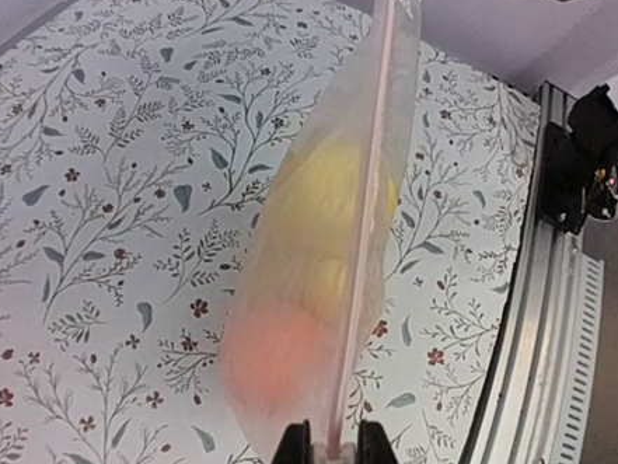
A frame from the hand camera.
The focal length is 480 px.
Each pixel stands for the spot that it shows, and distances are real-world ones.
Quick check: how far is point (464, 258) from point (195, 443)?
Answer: It comes to 33 cm.
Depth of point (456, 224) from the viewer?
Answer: Roughly 53 cm from the viewpoint.
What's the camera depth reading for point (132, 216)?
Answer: That's 45 cm.
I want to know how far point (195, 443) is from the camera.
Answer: 36 cm, roughly.
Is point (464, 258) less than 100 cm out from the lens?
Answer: Yes
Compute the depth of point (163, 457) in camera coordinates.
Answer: Point (163, 457) sits about 35 cm away.
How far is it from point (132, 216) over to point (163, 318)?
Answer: Best guess: 11 cm.
